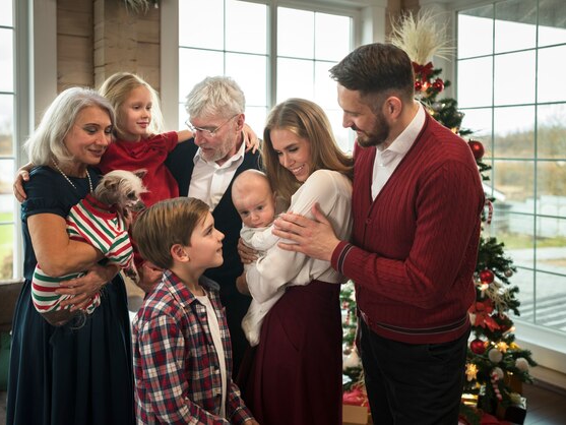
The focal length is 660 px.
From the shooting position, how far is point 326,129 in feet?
6.81

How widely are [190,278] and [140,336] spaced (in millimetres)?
244

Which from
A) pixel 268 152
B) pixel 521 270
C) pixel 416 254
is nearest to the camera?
pixel 416 254

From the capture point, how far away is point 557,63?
4.21 meters

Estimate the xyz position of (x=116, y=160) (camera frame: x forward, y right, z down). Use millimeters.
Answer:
(2223, -567, -178)

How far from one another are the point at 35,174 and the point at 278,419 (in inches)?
42.3

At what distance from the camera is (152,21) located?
379cm

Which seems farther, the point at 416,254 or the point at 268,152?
the point at 268,152

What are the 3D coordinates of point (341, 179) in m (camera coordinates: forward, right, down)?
(2.07, 0.19, -0.10)

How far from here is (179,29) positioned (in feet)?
13.4

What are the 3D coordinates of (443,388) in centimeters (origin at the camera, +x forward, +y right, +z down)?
(196, 48, 52)

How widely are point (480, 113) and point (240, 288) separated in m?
3.12

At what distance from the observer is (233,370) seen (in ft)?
7.71

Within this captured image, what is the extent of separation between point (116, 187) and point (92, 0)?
2.00 meters

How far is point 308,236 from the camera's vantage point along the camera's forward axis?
1922 millimetres

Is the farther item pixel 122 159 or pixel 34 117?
pixel 34 117

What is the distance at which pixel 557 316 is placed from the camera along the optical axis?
4303 millimetres

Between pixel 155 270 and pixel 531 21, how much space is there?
3.34 meters

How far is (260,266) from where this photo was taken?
6.63ft

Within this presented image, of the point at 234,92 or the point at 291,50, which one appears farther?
the point at 291,50

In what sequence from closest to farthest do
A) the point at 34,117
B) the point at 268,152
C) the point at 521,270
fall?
the point at 268,152 → the point at 34,117 → the point at 521,270

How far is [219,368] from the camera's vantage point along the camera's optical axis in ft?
6.36

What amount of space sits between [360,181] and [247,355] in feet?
2.30
